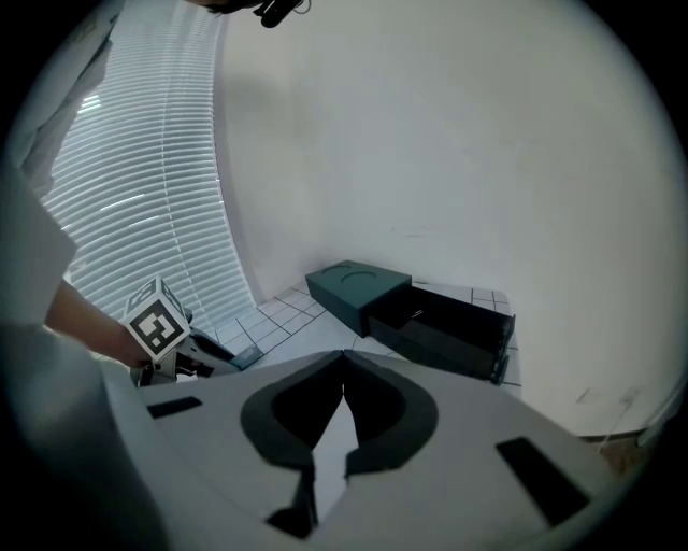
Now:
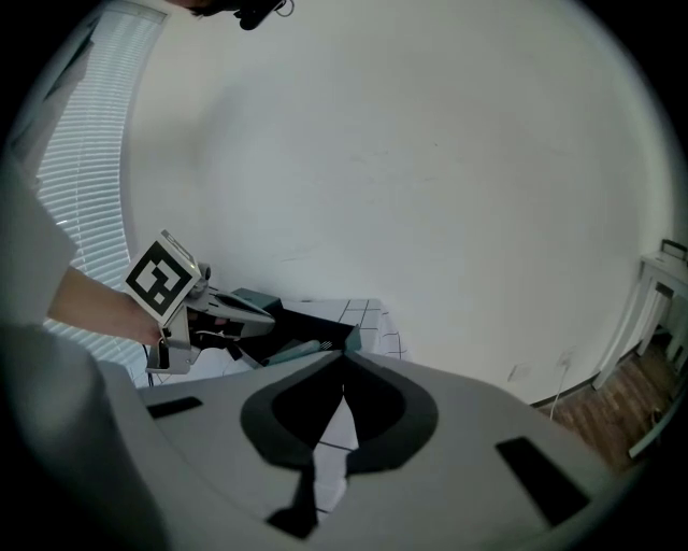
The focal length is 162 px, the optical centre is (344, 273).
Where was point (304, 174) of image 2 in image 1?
[444, 146]
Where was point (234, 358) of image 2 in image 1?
[362, 336]
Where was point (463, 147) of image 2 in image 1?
out of view
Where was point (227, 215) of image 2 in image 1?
[337, 183]
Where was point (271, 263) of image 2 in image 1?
[387, 237]
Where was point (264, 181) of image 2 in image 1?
[391, 148]
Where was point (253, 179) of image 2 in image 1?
[375, 145]
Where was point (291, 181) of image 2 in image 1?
[427, 151]
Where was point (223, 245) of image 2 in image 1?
[326, 215]
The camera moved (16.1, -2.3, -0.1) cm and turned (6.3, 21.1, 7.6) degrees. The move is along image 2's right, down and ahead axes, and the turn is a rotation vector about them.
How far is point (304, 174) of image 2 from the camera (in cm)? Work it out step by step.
Match in image 1: (444, 146)
Lens distortion: too large to triangulate
Depth by eye ≈ 34.9 cm
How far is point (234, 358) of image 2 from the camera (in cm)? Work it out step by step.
Match in image 1: (362, 336)
Lens distortion: too large to triangulate
Depth by eye ≈ 26.0 cm
